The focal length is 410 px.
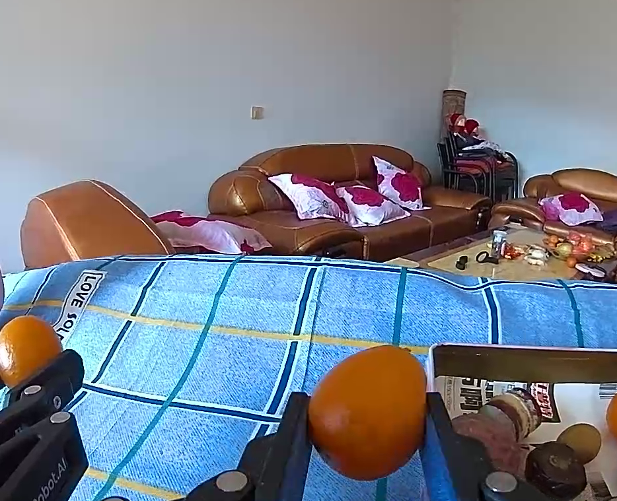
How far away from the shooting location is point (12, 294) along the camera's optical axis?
1.339 ft

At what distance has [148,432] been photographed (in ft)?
0.780

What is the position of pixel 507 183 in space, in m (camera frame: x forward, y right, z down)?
(3.621, 1.925, -0.708)

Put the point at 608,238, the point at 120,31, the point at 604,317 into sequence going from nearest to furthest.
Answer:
the point at 604,317, the point at 120,31, the point at 608,238

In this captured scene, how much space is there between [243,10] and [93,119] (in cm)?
124.2

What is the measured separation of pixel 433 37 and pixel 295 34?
1.891 m

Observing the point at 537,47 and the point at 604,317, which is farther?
the point at 537,47

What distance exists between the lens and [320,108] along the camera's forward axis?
3053 mm

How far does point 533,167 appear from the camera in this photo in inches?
143.43

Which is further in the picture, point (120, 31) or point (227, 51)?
point (227, 51)

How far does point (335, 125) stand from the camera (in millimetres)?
3176

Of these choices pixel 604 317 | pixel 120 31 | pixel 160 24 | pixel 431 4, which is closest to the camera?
pixel 604 317

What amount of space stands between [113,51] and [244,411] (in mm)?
2363

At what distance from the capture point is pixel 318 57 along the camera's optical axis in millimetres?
2933

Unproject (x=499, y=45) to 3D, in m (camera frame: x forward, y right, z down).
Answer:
(3.650, 1.951, -2.301)

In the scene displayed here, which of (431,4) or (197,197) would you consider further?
(431,4)

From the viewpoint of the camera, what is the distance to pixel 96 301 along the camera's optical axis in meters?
0.363

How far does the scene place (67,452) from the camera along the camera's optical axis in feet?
0.282

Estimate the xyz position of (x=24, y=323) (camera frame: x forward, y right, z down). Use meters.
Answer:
(0.147, -0.128, 0.027)

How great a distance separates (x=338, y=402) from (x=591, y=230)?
3.186 metres

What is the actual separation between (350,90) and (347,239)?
5.578 ft

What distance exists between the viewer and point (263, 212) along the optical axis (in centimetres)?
234.9

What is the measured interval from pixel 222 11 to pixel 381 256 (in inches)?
75.44
